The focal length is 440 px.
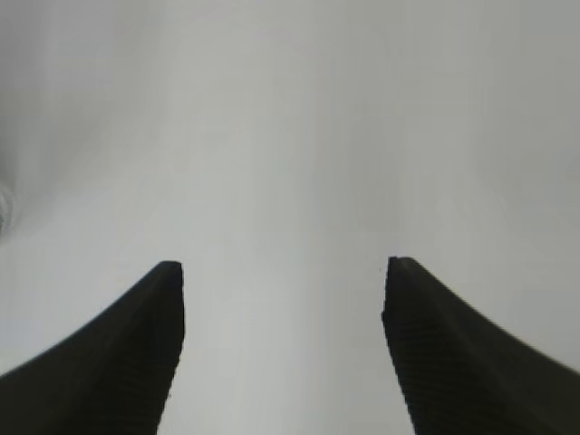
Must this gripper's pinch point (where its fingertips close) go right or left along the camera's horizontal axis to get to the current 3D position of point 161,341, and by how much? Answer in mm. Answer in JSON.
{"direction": "left", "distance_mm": 28}

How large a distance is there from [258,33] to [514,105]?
8.21 inches

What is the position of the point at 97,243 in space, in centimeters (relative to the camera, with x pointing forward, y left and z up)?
(34.5, 15.0, -3.3)

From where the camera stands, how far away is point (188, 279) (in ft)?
1.135

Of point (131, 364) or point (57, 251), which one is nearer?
point (131, 364)

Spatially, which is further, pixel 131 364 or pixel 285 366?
pixel 285 366

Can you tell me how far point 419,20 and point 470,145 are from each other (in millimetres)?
106

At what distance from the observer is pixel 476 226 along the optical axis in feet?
1.148

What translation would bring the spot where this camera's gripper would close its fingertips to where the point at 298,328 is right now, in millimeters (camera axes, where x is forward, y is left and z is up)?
(226, -6, -74)

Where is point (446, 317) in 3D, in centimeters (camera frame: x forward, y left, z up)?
(8.8, -3.0, -2.3)

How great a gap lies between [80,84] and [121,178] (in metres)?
0.079

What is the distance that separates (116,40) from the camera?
34.7 cm

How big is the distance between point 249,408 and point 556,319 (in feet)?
0.818

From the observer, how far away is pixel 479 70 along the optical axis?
352 mm

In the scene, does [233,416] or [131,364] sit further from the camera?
[233,416]

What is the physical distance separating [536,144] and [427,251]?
12.0cm

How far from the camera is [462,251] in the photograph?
350 mm

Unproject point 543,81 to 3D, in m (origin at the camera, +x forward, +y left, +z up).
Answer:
(0.353, -0.197, 0.094)

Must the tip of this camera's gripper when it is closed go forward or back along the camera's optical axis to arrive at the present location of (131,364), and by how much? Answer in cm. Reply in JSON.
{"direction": "back", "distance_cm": 3.7}

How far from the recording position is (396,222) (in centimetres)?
34.9

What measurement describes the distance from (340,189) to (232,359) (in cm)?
15.6

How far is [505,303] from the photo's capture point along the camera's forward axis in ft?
1.148

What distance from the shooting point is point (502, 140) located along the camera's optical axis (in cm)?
35.1

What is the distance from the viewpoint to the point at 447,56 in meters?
0.352

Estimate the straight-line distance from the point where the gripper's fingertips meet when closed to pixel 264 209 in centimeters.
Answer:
22.8
